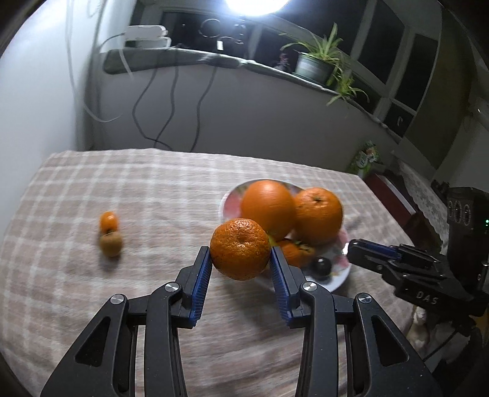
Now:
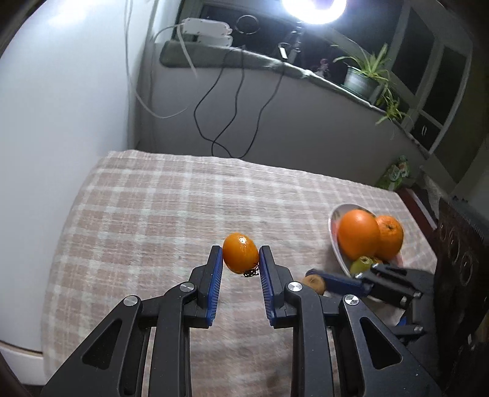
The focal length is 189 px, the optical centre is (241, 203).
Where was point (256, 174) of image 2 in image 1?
[168, 160]
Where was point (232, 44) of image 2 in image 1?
[171, 45]
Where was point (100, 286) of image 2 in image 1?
[20, 257]
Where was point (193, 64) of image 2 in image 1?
[129, 68]
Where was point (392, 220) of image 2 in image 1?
[322, 192]
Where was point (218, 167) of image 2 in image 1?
[131, 157]
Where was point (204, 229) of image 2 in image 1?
[99, 211]
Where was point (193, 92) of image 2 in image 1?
[132, 94]
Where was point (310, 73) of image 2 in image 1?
[249, 61]
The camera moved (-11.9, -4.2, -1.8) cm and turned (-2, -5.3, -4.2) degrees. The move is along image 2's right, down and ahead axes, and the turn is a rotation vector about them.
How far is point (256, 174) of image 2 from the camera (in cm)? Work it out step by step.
Same point in image 1: (168, 160)
Lens distortion: too large to triangulate
Estimated depth ≈ 32.9 cm
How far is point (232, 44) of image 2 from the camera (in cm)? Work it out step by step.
Same point in image 1: (171, 45)
Lens distortion: too large to triangulate
Estimated depth ≈ 42.0 cm
